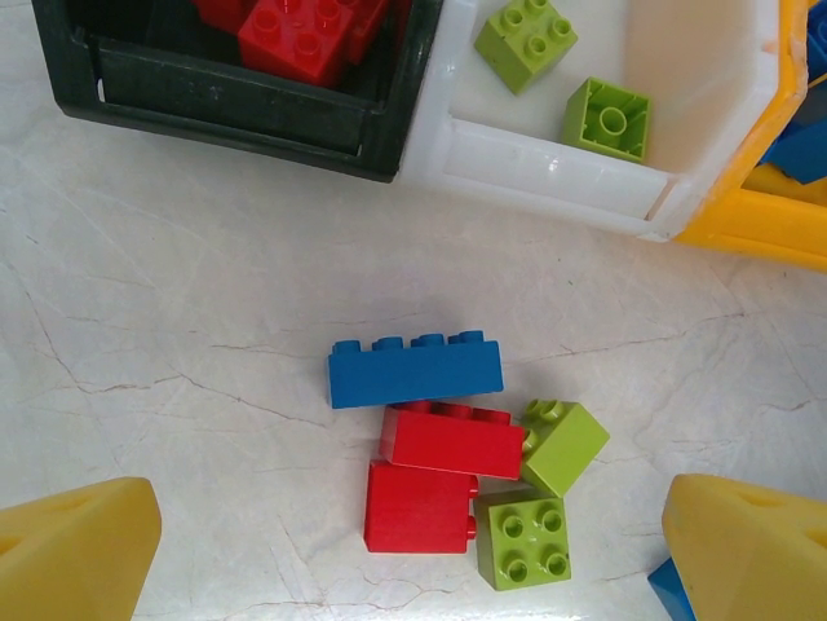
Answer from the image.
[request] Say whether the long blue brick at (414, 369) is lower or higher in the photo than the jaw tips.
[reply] higher
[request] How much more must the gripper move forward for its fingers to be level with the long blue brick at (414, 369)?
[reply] 0.087m
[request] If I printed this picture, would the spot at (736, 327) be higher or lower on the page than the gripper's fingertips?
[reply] higher
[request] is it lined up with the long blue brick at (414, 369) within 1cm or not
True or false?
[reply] false
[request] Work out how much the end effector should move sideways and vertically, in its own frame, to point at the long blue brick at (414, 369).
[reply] right 0.002m / down 0.026m
